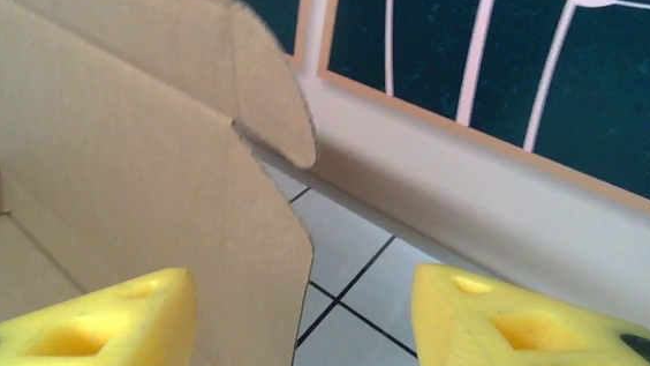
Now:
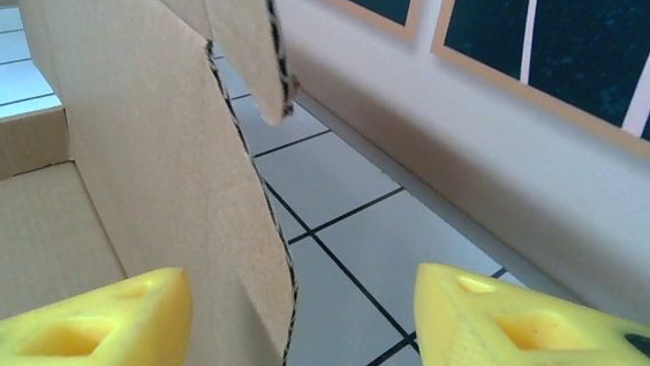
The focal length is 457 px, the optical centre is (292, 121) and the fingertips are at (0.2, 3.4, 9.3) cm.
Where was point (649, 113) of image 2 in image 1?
[471, 110]
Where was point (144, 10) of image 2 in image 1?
[167, 99]
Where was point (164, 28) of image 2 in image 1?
[190, 111]
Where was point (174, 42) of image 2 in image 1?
[201, 120]
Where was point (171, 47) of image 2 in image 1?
[196, 123]
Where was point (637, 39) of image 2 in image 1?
[457, 60]
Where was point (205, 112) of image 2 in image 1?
[230, 160]
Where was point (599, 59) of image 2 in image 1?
[436, 75]
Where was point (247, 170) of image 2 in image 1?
[272, 190]
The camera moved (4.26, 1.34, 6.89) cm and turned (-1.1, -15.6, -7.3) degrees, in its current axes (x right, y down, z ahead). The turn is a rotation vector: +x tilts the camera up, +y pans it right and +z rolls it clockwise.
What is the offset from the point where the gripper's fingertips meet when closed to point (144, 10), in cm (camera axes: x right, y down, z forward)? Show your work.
Match in image 1: (167, 99)
Lens distortion: small
Without the rotation = (167, 99) rotated by (1.1, 15.6, 7.3) degrees = (298, 84)
Disparity in x = 298 - 144 = 154 px
Pixels from centre = 298 - 292 = 6 px
Depth = (focal length · move right - pixels from centre · move ahead) / disparity = (457 · 4.26 - 6 · 6.89) / 154 = (1946.82 - 41.34) / 154 = 1905.48 / 154 = 12.4 cm
Right of the camera = (x - centre x) · depth / focal length = (144 - 292) · 12.4 / 457 = -4.0 cm
Down from the camera = (y - centre y) · depth / focal length = (10 - 121) · 12.4 / 457 = -3.0 cm
Offset = (right, down, depth) - fingertips = (-4.0, -3.0, 12.4) - (0.2, 3.4, 9.3) = (-4.2, -6.4, 3.1) cm
Between the fingers? no
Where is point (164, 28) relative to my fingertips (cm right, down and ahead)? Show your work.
Match in image 1: (190, 111)
Lens distortion: small
Without the rotation = (190, 111) rotated by (1.1, 15.6, 7.3) degrees = (318, 98)
Disparity in x = 318 - 164 = 154 px
Pixels from centre = 318 - 292 = 26 px
Depth = (focal length · move right - pixels from centre · move ahead) / disparity = (457 · 4.26 - 26 · 6.89) / 154 = (1946.82 - 179.14) / 154 = 1767.68 / 154 = 11.5 cm
Right of the camera = (x - centre x) · depth / focal length = (164 - 292) · 11.5 / 457 = -3.2 cm
Down from the camera = (y - centre y) · depth / focal length = (28 - 121) · 11.5 / 457 = -2.3 cm
Offset = (right, down, depth) - fingertips = (-3.2, -2.3, 11.5) - (0.2, 3.4, 9.3) = (-3.4, -5.7, 2.2) cm
Between the fingers? no
